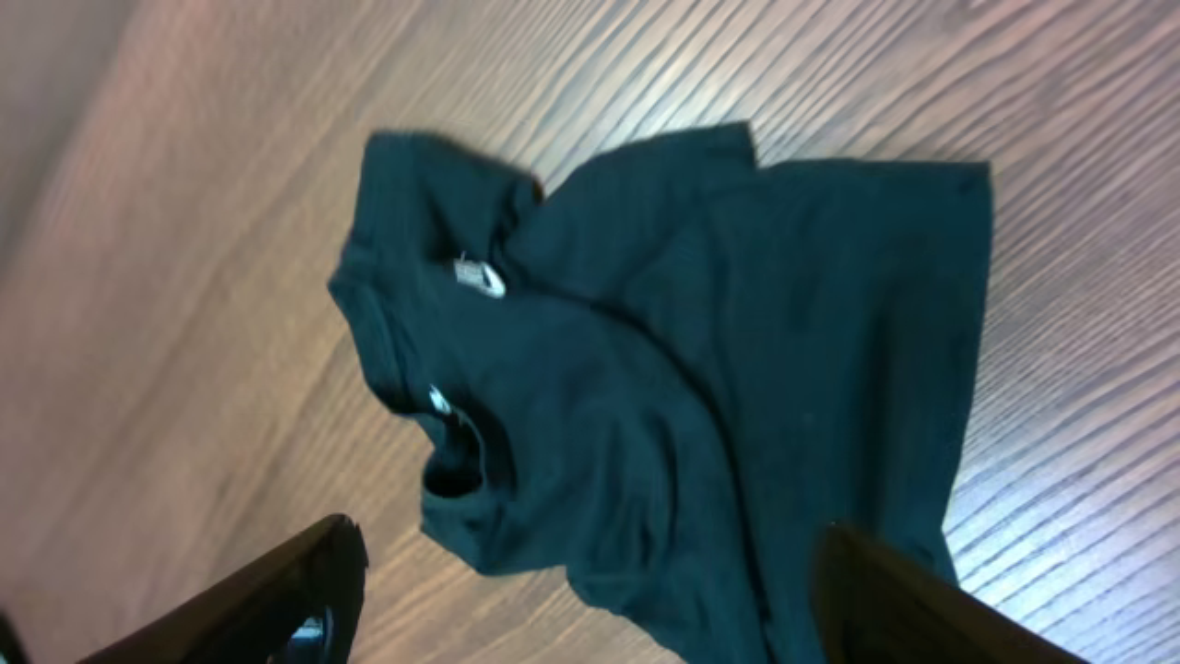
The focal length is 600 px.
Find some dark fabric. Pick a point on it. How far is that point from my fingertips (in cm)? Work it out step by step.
Where the fingertips would meet: at (583, 549), depth ≈ 9.5 cm
Dark fabric: at (707, 380), depth ≈ 31.4 cm
Forward = object depth - fingertip depth = 31.4 - 9.5 = 21.9 cm
Right of the fingertips ≈ 6.4 cm
Down from the fingertips ≈ -0.8 cm
Straight-line distance = √(forward² + right² + down²) = √(21.9² + 6.4² + (-0.8)²) = 22.8 cm
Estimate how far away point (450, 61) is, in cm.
33.2
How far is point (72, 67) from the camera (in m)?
0.406
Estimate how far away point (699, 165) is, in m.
0.297
